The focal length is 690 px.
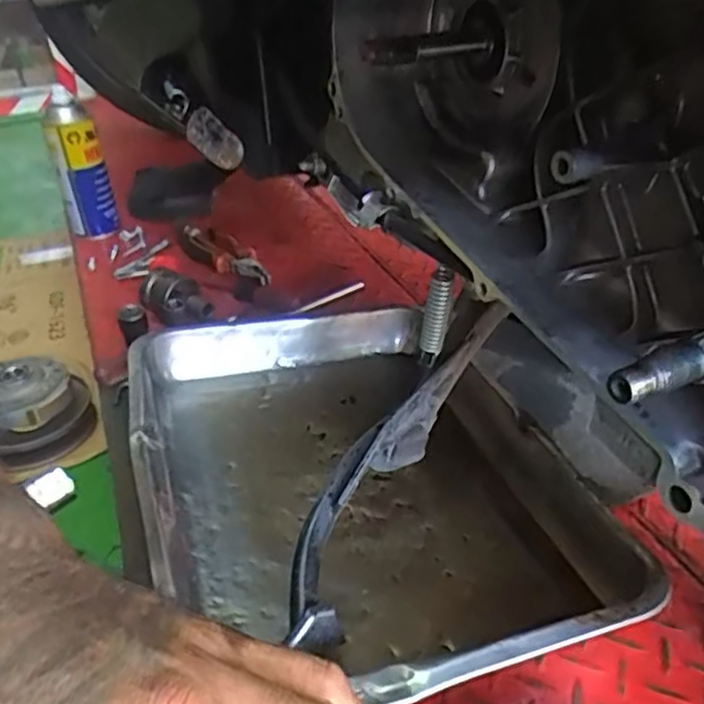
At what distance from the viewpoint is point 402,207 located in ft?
1.377

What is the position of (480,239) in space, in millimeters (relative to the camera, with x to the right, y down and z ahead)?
(72, -63, 389)

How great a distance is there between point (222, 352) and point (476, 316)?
274mm

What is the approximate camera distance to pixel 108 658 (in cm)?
17.9

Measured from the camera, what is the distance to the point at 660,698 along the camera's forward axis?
39.7 centimetres

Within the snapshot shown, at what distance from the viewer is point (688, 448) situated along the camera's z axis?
0.926 ft

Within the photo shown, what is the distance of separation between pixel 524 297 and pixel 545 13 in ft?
0.480

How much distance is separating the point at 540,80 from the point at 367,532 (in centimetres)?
31.6

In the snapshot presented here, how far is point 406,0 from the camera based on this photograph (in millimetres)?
466

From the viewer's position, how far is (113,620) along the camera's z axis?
198mm

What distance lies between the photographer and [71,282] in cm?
118.9

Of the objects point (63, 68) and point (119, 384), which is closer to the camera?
point (119, 384)

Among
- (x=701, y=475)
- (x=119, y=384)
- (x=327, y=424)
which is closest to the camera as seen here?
(x=701, y=475)

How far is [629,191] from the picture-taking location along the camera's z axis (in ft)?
1.127

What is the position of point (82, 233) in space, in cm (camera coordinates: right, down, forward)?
(-37.2, -16.3, 95.7)

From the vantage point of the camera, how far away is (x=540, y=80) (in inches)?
15.06

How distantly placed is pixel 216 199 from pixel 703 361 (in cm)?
93.8

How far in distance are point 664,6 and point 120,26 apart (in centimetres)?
64.1

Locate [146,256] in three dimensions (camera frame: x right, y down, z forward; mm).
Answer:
(-273, -127, 920)

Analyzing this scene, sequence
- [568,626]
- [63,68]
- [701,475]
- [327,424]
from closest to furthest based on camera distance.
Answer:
[701,475] → [568,626] → [327,424] → [63,68]

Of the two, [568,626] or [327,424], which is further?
[327,424]

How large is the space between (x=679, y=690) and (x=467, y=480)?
19.8 centimetres

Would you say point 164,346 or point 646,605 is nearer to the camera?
point 646,605
